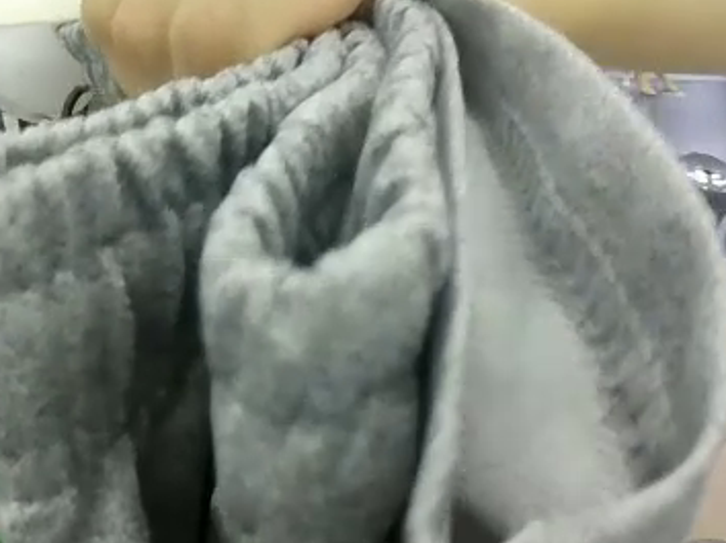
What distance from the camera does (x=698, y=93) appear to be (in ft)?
12.785

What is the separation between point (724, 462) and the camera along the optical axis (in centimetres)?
56.4

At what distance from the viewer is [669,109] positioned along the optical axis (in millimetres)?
3680

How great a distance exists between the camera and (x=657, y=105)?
3.720m

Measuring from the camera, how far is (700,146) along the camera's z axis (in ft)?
10.680
